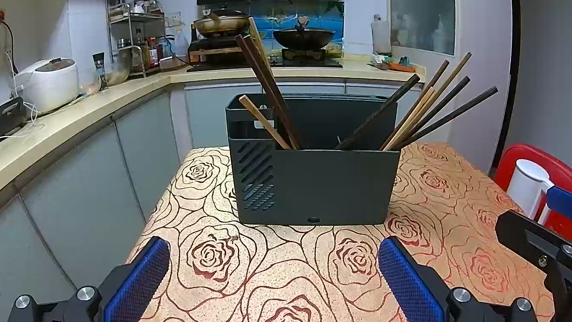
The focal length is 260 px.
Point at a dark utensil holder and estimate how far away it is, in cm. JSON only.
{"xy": [315, 185], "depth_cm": 31.8}
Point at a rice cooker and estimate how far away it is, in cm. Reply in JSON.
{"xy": [59, 84], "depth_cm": 71.0}
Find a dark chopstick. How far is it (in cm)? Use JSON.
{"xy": [414, 78], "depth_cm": 21.4}
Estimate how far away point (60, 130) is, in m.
0.482
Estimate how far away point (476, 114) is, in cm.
79.4
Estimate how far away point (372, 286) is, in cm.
25.0
